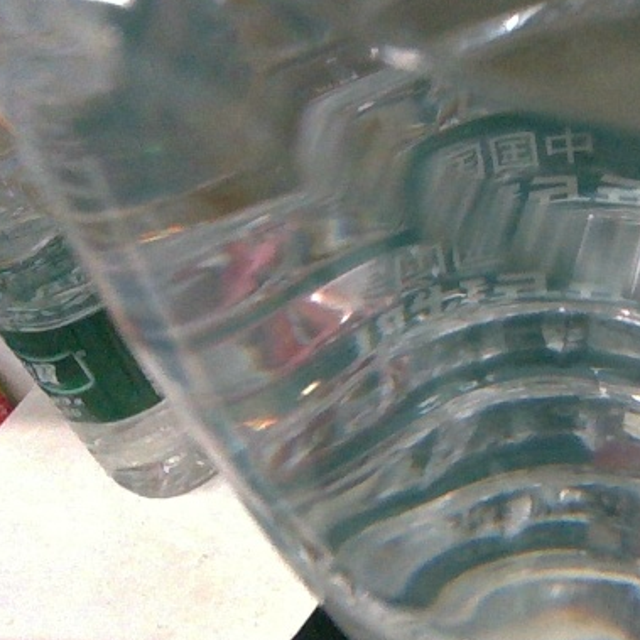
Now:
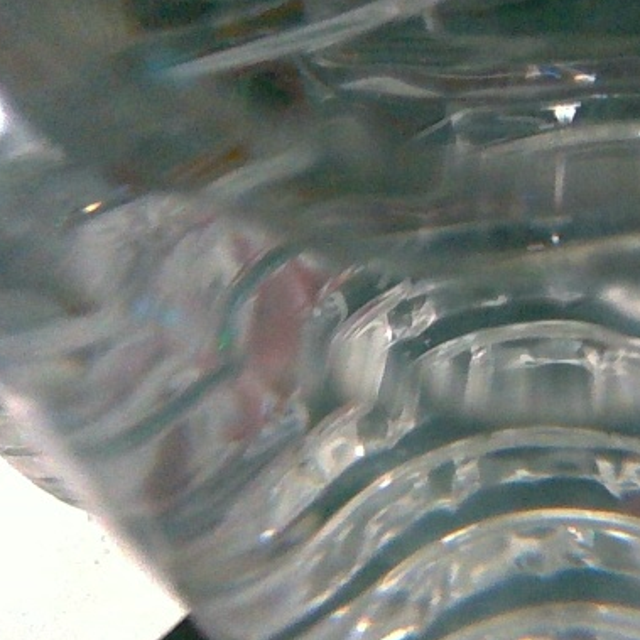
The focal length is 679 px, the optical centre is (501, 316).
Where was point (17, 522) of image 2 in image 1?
[94, 502]
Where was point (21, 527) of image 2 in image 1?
[97, 505]
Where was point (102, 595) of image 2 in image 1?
[144, 537]
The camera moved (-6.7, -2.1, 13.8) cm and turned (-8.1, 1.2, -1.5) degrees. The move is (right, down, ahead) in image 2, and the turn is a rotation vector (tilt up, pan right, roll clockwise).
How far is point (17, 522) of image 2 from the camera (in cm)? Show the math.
In image 1: (94, 502)
Lens distortion: small
Corrected for the turn = (94, 502) rotated by (8.1, -1.2, 1.5) degrees = (82, 393)
Parallax in y = 393 - 522 = -129 px
Pixels from centre = 393 - 316 = 77 px
Depth = (focal length * move down - pixels from centre * move ahead) / parallax = (679 * (-2.1) - 77 * 13.8) / (-129) = (-1425.9 - 1062.6) / (-129) = -2488.5 / (-129) = 19.3 cm
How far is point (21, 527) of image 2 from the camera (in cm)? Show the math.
In image 1: (97, 505)
Lens distortion: small
Corrected for the turn = (97, 505) rotated by (8.1, -1.2, 1.5) degrees = (86, 396)
Parallax in y = 396 - 527 = -131 px
Pixels from centre = 396 - 316 = 80 px
Depth = (focal length * move down - pixels from centre * move ahead) / parallax = (679 * (-2.1) - 80 * 13.8) / (-131) = (-1425.9 - 1104) / (-131) = -2529.9 / (-131) = 19.3 cm
